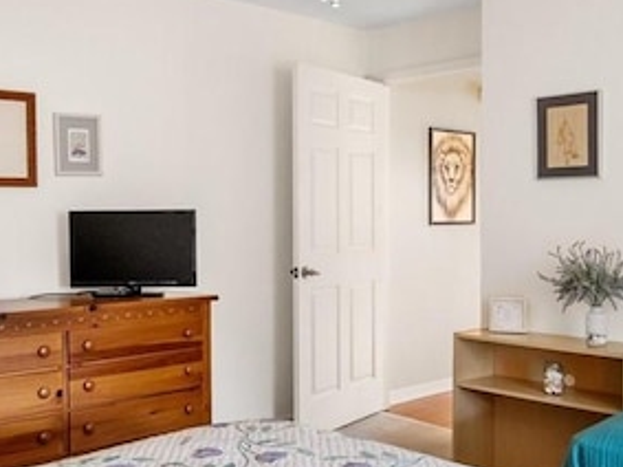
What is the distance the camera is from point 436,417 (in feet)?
15.7

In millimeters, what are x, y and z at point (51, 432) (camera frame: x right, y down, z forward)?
(-1050, 802, 2985)

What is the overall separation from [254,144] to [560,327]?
6.27 feet

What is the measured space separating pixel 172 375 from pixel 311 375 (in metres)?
1.05

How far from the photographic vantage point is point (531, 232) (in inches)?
140

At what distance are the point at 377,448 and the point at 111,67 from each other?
2496 mm

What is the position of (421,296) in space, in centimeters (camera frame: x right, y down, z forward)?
(76, 44, 537)

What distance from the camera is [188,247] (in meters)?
3.54

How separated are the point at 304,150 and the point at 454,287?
1997 mm

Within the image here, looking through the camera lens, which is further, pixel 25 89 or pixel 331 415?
pixel 331 415

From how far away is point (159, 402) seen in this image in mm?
3354

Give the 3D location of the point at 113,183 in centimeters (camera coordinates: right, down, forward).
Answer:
(-99, -25, 369)

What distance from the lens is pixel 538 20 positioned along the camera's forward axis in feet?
11.4

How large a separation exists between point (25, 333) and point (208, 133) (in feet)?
5.31

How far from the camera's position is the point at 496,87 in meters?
3.64

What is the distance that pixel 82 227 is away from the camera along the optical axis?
135 inches

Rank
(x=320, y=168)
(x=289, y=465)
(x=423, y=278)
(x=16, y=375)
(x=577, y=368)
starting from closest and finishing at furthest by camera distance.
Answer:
(x=289, y=465), (x=16, y=375), (x=577, y=368), (x=320, y=168), (x=423, y=278)

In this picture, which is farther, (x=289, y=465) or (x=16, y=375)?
(x=16, y=375)

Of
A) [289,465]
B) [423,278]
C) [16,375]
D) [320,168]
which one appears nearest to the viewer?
[289,465]

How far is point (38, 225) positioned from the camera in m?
3.41

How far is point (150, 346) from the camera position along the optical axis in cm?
332

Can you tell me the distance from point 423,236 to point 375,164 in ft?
2.88
